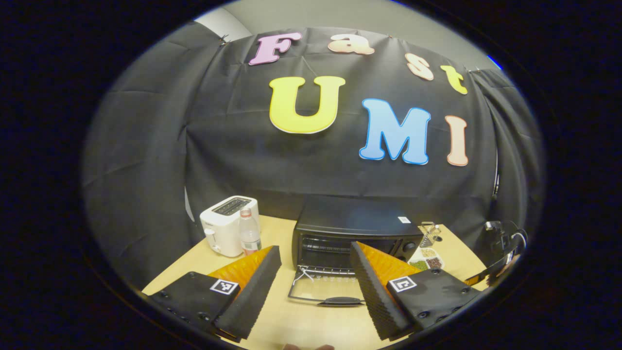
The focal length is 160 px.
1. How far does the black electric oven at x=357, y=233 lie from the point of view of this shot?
13.6 inches
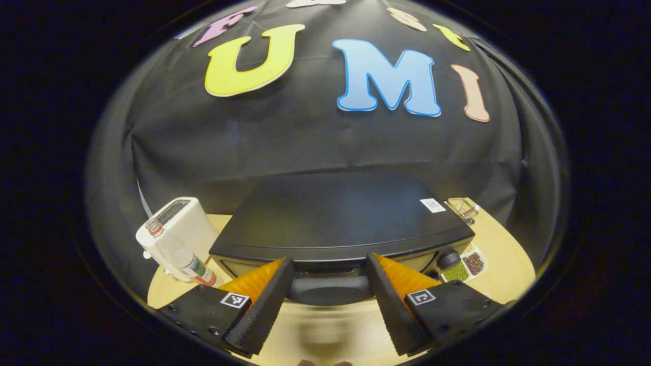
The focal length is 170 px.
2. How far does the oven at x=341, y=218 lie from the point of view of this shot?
8.1 inches
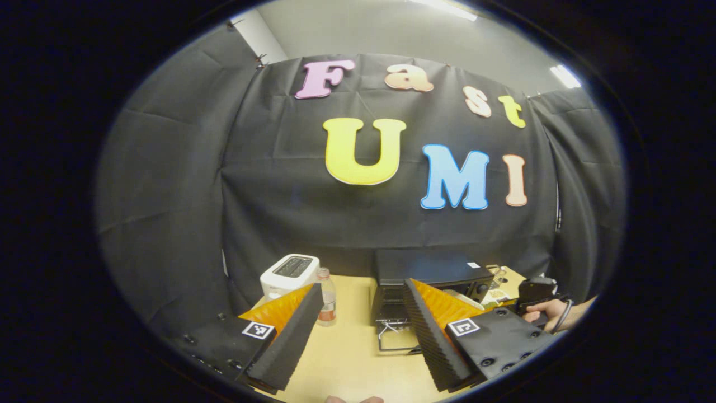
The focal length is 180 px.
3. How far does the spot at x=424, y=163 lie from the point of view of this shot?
28.5 inches
